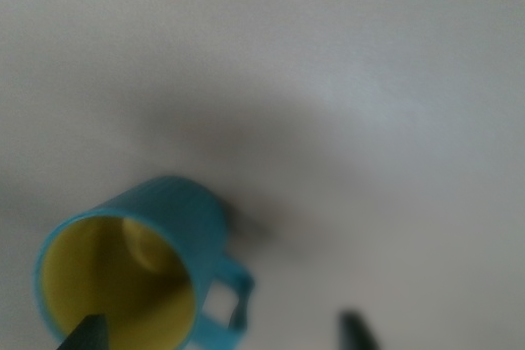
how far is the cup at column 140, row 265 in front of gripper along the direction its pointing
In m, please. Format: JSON {"answer_m": 0.11}
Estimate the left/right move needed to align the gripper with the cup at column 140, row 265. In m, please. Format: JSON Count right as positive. {"right_m": -0.07}
